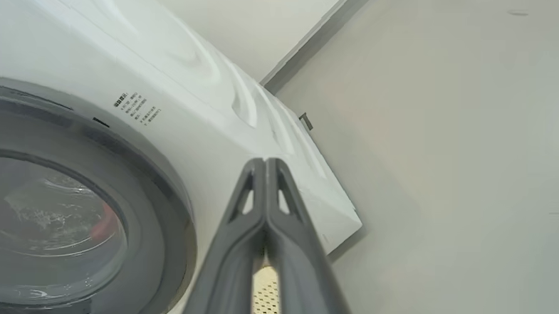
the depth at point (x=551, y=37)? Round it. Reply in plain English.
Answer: Point (x=551, y=37) lies at roughly 23 inches from the camera.
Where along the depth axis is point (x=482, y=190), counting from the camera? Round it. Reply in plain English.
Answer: The camera is separated from point (x=482, y=190) by 21 inches.
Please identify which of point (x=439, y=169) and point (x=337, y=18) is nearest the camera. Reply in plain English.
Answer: In the comparison between point (x=439, y=169) and point (x=337, y=18), the closer to the camera is point (x=439, y=169).
